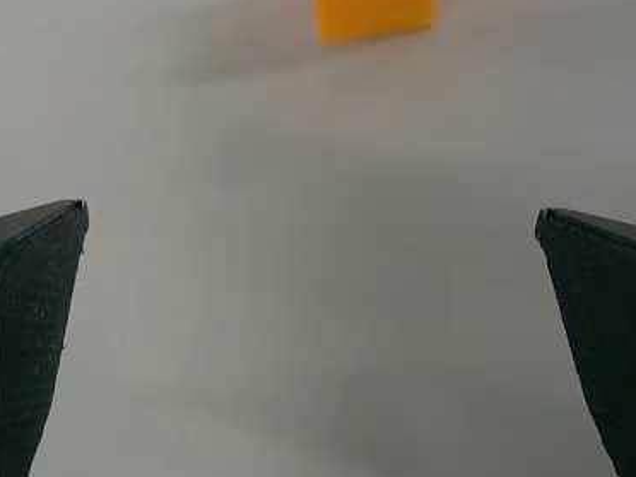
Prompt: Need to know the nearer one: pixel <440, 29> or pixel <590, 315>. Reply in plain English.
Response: Pixel <590, 315> is in front.

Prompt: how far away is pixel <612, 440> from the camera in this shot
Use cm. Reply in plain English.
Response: Roughly 8.6 centimeters.

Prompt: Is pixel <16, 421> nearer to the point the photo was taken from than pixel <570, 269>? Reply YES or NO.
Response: YES

